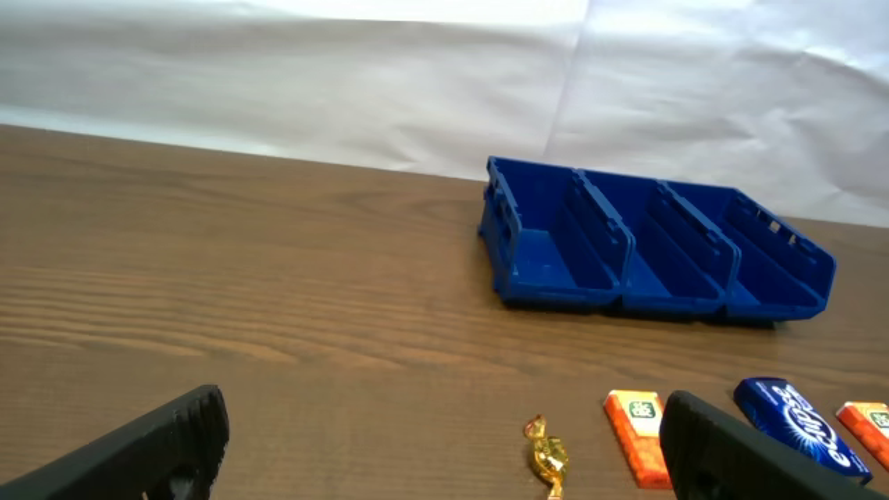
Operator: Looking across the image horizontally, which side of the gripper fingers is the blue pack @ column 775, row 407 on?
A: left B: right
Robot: B: right
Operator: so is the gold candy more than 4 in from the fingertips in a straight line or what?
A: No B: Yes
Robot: B: Yes
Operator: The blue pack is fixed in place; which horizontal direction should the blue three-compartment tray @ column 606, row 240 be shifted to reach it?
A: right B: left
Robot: A: right
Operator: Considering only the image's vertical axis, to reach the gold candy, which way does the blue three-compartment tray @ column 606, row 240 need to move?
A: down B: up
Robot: A: down
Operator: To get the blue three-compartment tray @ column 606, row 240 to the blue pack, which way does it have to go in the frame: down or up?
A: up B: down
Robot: B: down
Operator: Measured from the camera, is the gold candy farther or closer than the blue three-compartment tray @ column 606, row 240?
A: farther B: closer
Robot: B: closer
